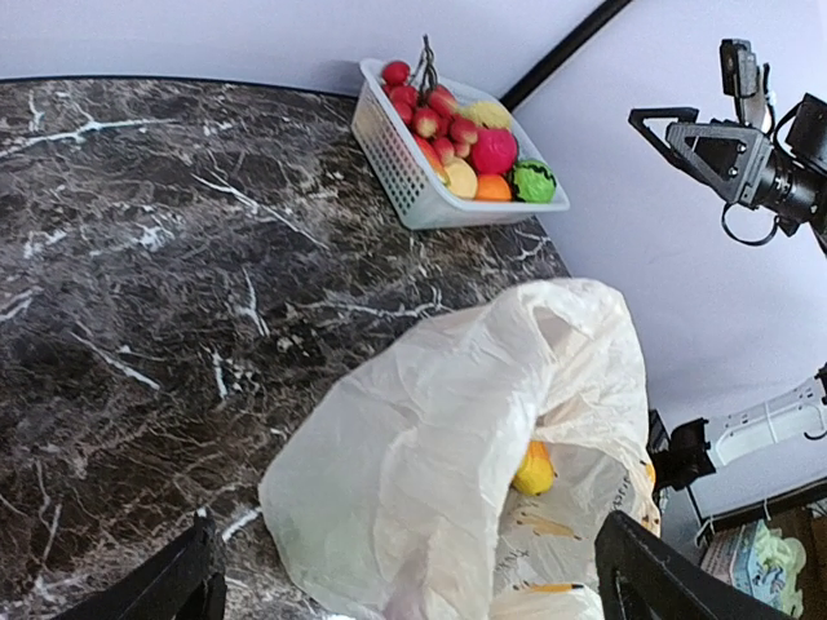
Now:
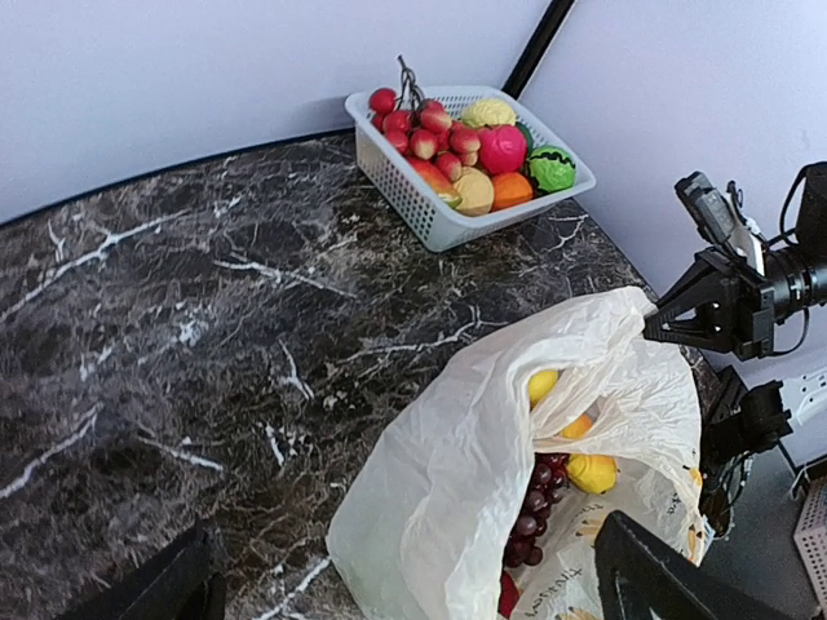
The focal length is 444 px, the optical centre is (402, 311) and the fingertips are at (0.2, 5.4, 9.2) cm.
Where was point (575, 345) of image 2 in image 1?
[574, 304]
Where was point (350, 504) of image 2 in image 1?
[294, 450]
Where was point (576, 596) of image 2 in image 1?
[529, 572]
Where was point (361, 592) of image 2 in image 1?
[296, 548]
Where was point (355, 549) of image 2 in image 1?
[297, 497]
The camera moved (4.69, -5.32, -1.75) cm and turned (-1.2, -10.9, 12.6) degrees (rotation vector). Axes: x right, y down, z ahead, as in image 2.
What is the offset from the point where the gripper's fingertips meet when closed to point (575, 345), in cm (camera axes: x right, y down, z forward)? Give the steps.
In image 1: (574, 304)
Lens distortion: small
Corrected for the turn = (574, 304) rotated by (1.2, 10.9, -12.6) degrees = (672, 243)
Disparity in y = 243 - 345 = -102 px
Pixels from centre = 243 - 311 = -68 px
Depth = (focal length × move down - pixels from centre × move ahead) / disparity = (444 × (-5.32) - (-68) × (-1.75)) / (-102) = (-2362.08 - 119) / (-102) = -2481.08 / (-102) = 24.3 cm
Right of the camera ≈ 10.0 cm
Down from the camera ≈ 1.9 cm
From the fingertips = (right, down, depth) - fingertips = (10.0, 1.9, 24.3) - (0.2, 5.4, 9.2) = (9.8, -3.5, 15.1) cm
Would the fingertips close on that exact spot? no
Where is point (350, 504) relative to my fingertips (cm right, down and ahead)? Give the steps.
In image 1: (294, 450)
Lens distortion: small
Corrected for the turn = (294, 450) rotated by (1.2, 10.9, -12.6) degrees = (411, 448)
Disparity in x = 411 - 350 = 61 px
Pixels from centre = 411 - 402 = 9 px
Depth = (focal length × move right - pixels from centre × move ahead) / disparity = (444 × 4.69 - 9 × (-1.75)) / 61 = (2082.36 - (-15.75)) / 61 = 2098.11 / 61 = 34.4 cm
Right of the camera ≈ -4.3 cm
Down from the camera ≈ 16.0 cm
From the fingertips = (right, down, depth) - fingertips = (-4.3, 16.0, 34.4) - (0.2, 5.4, 9.2) = (-4.5, 10.6, 25.2) cm
Would the fingertips close on that exact spot? no
